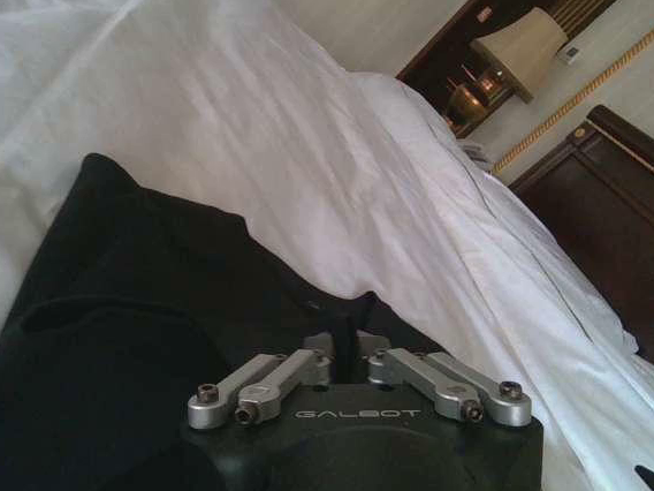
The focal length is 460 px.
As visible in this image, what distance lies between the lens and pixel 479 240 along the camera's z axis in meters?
0.87

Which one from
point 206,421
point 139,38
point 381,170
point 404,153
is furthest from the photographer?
point 404,153

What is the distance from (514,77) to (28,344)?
8.096ft

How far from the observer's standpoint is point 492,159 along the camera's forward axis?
2461 millimetres

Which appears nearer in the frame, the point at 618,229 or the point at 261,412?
the point at 261,412

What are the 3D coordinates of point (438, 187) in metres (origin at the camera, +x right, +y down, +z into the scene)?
(0.246, -0.129, 1.010)

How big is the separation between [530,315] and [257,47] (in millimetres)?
634

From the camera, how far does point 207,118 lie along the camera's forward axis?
462mm

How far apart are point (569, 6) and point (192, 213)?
291.2cm

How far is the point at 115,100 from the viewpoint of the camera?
35.6cm

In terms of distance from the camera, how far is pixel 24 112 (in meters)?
0.28

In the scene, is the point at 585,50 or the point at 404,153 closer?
the point at 404,153

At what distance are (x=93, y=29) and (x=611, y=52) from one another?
250.6 cm

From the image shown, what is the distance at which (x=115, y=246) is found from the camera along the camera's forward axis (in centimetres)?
25.0

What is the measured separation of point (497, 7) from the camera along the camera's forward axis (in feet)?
10.64

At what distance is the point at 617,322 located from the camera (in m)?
1.55

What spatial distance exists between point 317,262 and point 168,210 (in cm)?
17.2

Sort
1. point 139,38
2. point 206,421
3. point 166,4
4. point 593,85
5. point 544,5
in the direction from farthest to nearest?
1. point 544,5
2. point 593,85
3. point 166,4
4. point 139,38
5. point 206,421

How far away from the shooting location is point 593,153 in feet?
6.53

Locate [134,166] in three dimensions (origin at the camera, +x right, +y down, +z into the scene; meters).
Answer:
(-0.142, -0.058, 0.332)

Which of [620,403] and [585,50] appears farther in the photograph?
[585,50]

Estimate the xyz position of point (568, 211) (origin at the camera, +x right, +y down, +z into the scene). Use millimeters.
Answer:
(1042, -147, 1966)

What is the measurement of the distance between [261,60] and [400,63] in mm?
3120
